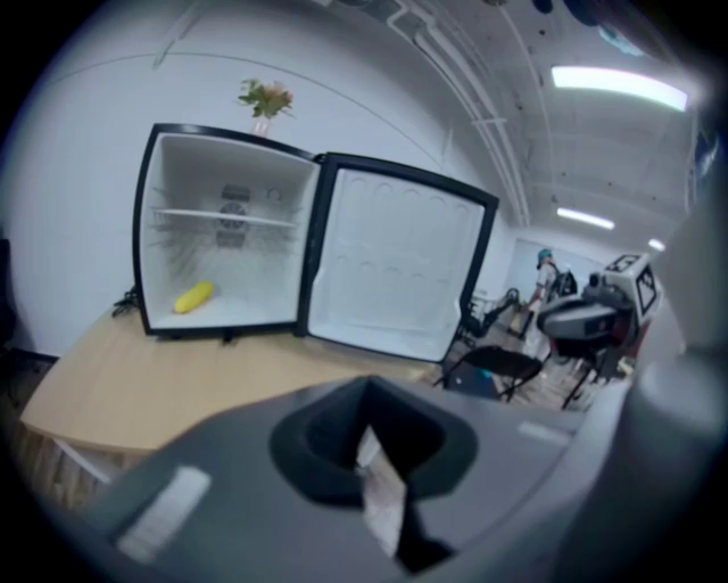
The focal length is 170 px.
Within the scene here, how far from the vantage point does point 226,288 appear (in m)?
0.482

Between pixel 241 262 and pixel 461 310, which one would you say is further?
pixel 241 262

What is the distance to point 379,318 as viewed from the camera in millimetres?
417

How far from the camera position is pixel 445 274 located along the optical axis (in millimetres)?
378

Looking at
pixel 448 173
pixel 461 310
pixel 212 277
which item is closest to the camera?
pixel 461 310

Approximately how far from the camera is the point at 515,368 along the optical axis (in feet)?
2.150

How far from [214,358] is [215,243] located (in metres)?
0.349

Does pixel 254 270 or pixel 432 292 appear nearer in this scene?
pixel 432 292

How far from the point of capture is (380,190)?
0.340 meters

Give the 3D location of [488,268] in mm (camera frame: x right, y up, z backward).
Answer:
(2411, 469, -2933)

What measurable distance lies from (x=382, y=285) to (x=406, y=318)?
10.2cm

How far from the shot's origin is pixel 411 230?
0.359 m

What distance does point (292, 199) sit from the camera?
1.585 feet

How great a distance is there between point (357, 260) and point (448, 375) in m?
0.903

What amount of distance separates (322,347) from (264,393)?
20.0 centimetres

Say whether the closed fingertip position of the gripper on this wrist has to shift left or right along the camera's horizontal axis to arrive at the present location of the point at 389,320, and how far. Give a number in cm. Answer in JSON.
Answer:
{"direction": "right", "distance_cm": 5.1}

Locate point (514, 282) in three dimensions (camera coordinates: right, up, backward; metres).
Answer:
(3.451, 0.210, -3.239)

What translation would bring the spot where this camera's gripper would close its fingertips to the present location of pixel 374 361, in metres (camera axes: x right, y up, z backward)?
(0.017, -0.132, -0.328)

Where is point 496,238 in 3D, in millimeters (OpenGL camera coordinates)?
(2576, 1054, -2820)

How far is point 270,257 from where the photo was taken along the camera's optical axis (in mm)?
542

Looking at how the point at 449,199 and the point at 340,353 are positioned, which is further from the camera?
the point at 340,353

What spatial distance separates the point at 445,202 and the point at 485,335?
7.831ft

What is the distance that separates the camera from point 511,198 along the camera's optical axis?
2535 millimetres

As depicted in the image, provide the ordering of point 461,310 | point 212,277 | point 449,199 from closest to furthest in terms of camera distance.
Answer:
point 449,199 < point 461,310 < point 212,277

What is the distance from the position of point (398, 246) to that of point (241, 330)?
0.438 metres

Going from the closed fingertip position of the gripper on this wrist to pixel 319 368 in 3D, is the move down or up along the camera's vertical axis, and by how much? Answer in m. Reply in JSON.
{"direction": "down", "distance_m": 0.125}

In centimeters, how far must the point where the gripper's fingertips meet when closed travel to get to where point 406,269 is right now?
30.4
